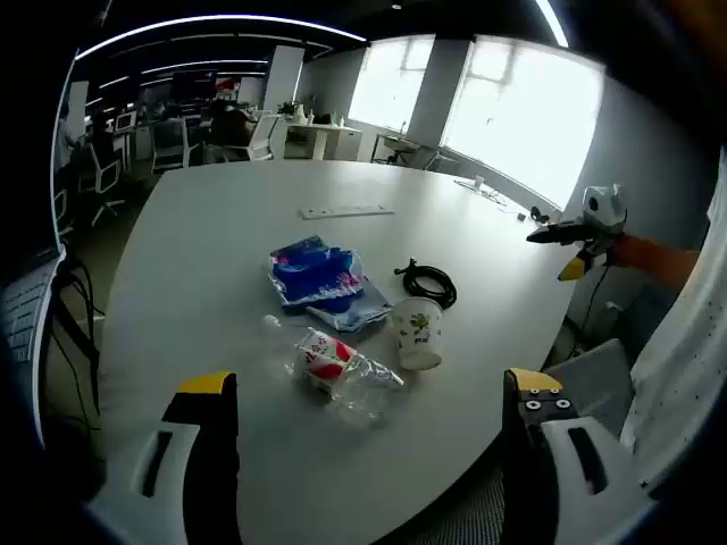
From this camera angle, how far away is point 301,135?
4661mm

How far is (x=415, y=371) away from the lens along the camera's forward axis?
294 mm

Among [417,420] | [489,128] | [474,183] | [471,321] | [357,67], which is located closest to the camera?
[417,420]

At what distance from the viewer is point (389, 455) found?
0.641 ft

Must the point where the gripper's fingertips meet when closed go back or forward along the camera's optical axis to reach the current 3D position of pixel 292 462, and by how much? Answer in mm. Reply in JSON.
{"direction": "forward", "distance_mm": 43}

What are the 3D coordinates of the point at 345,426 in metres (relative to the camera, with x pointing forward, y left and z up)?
(0.216, 0.026, -0.167)

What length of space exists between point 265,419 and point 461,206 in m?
1.08

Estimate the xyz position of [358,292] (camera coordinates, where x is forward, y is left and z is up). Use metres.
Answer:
(0.376, 0.019, -0.035)

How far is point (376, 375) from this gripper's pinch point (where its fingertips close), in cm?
12.4

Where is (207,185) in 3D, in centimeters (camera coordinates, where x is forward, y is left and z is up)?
(60.8, 52.9, 27.5)

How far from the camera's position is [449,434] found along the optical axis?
0.738ft

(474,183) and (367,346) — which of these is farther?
(474,183)

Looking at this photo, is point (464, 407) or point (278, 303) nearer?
point (464, 407)

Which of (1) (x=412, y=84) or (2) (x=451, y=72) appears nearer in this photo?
(2) (x=451, y=72)

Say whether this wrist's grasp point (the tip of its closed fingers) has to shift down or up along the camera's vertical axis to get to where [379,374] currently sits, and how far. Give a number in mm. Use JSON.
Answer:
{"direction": "down", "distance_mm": 58}

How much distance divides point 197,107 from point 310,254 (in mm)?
3296

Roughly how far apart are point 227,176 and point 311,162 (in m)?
0.43

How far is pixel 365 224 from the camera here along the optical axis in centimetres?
60.3

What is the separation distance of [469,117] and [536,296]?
2.77 metres

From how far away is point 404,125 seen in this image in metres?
3.10

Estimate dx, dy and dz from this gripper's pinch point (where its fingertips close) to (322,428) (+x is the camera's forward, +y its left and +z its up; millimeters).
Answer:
(82, 48, -115)

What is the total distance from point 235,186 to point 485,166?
8.583ft

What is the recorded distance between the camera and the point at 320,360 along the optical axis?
0.723 feet

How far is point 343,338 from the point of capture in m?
0.31

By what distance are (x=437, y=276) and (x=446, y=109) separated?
303.0 centimetres

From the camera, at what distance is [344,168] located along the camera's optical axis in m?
1.04

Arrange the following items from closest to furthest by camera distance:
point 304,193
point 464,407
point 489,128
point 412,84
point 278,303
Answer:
point 464,407, point 278,303, point 304,193, point 489,128, point 412,84
